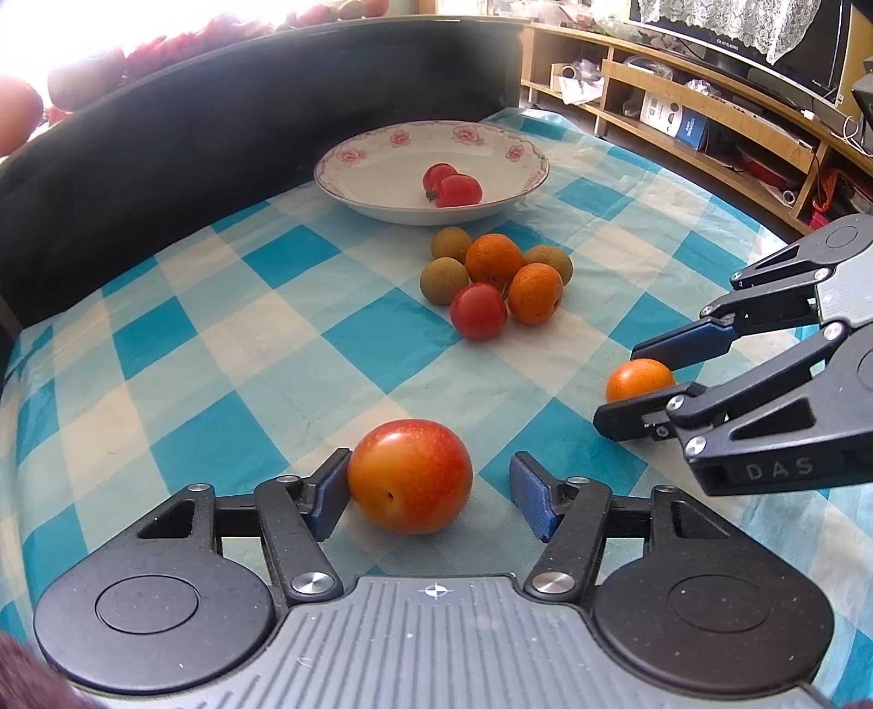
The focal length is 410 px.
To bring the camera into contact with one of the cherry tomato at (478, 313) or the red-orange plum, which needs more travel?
the cherry tomato
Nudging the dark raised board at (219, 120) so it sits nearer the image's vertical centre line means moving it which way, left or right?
right
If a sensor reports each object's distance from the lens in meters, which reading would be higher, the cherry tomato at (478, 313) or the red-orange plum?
the cherry tomato
